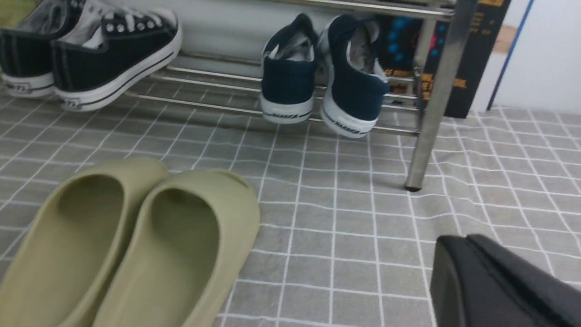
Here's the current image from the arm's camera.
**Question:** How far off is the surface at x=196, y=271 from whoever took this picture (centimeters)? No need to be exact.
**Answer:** About 40 centimeters from the camera.

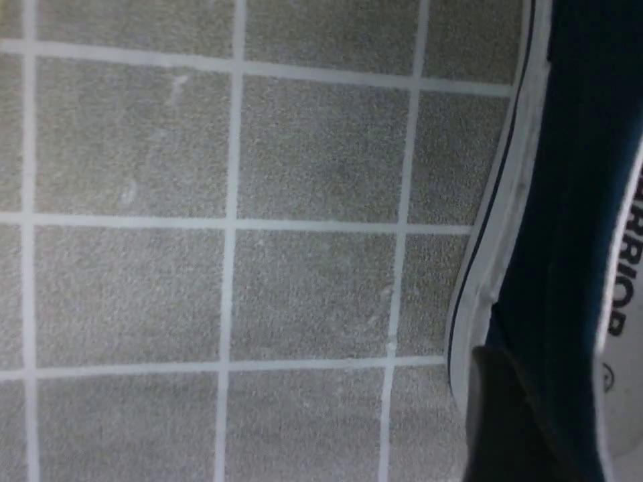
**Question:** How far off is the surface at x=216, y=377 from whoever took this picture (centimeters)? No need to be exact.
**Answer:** About 17 centimeters from the camera.

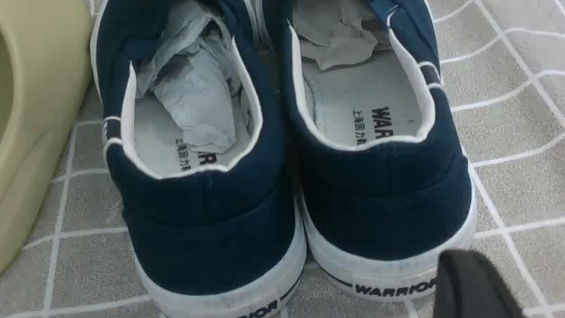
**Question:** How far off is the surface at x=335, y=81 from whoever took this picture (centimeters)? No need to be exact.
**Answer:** About 34 centimeters from the camera.

